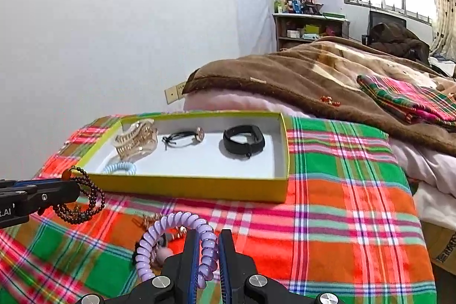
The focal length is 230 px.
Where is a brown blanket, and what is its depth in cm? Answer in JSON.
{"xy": [300, 74], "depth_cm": 53.6}
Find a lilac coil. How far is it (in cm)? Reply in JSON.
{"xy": [175, 219], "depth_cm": 13.6}
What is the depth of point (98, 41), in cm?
80.8
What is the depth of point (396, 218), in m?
0.178
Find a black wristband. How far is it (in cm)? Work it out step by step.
Position in the image: (254, 145)
Edge pixels: (224, 146), (263, 136)
Size in pixels = sqrt((263 - 224)**2 + (146 - 136)**2) = 40 px
Actual size ~ 5.4 cm
Distance = focal length * actual size / size in pixels = 230 * 5.4 / 40 = 31.1 cm
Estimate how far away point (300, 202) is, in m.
0.224
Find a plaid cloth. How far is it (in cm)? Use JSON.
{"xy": [345, 234], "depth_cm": 18.2}
